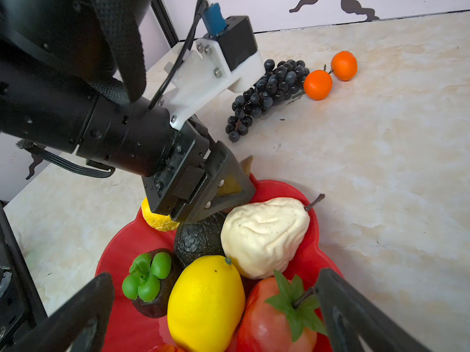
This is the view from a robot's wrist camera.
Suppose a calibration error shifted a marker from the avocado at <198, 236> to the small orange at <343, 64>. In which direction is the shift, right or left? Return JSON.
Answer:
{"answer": "right"}
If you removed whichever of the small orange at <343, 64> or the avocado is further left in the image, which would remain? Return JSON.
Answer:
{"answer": "the small orange"}
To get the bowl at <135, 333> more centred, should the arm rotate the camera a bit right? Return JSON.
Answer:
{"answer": "no"}
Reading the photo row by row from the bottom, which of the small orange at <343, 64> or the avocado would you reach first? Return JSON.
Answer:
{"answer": "the avocado"}
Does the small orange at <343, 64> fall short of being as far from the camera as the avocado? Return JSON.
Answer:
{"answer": "no"}
